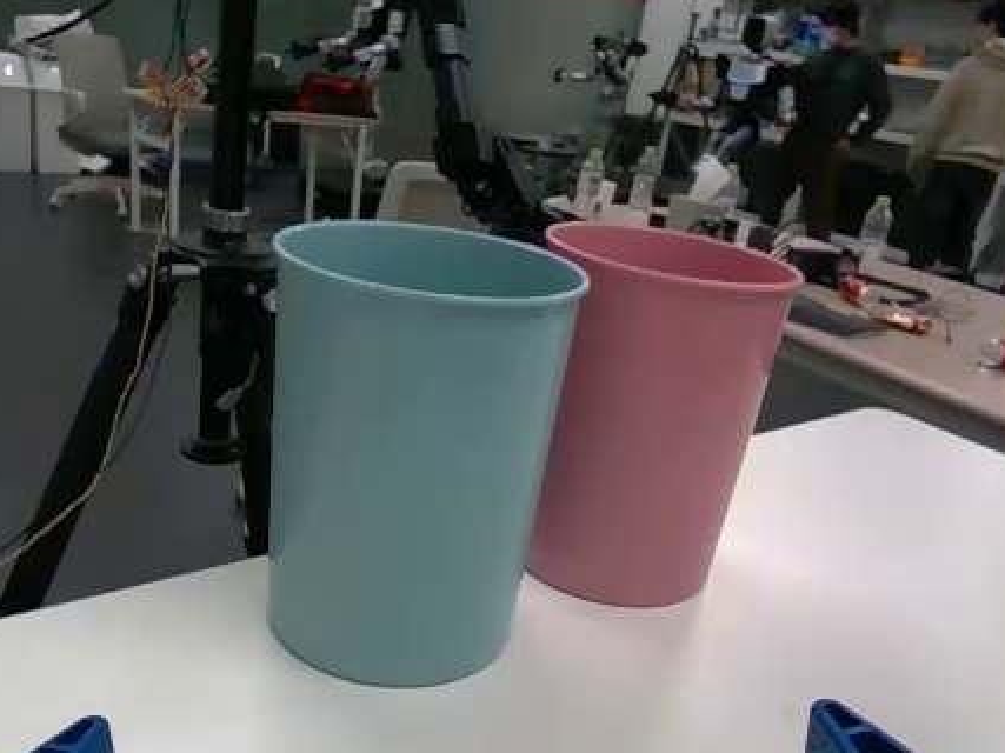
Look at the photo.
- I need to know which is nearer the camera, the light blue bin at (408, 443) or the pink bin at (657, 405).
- The light blue bin is closest.
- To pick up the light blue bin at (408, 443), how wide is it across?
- The light blue bin at (408, 443): about 5.6 inches.
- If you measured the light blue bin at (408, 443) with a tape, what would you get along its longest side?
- About 10.5 inches.
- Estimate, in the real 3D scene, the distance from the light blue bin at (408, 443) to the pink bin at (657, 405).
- About 7.2 inches apart.
